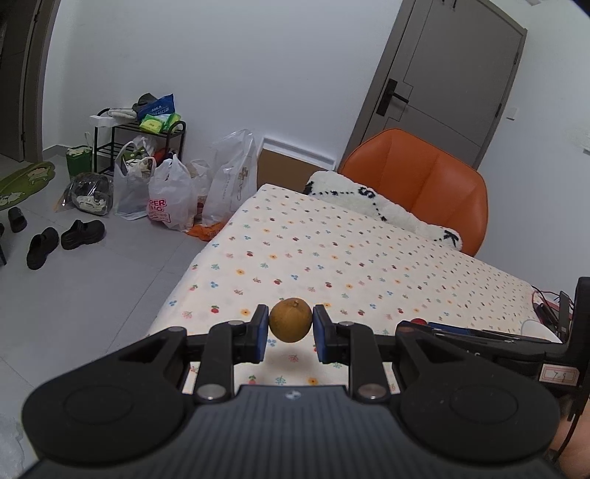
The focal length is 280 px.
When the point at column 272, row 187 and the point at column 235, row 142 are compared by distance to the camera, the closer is the point at column 272, row 187.
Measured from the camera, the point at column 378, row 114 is 1.41 m away.
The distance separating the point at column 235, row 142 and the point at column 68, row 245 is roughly 1.03 m.
